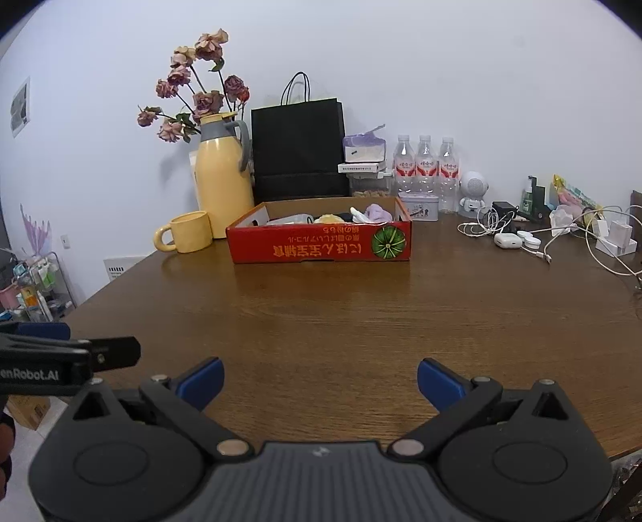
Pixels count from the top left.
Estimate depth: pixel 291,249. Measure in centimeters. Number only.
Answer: 50.6
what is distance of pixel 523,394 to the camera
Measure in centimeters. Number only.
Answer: 7.5
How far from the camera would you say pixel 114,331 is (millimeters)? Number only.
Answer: 365
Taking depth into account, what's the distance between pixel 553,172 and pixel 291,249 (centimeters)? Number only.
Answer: 82.8
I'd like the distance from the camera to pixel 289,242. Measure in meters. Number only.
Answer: 0.501
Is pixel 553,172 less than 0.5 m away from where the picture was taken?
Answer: No
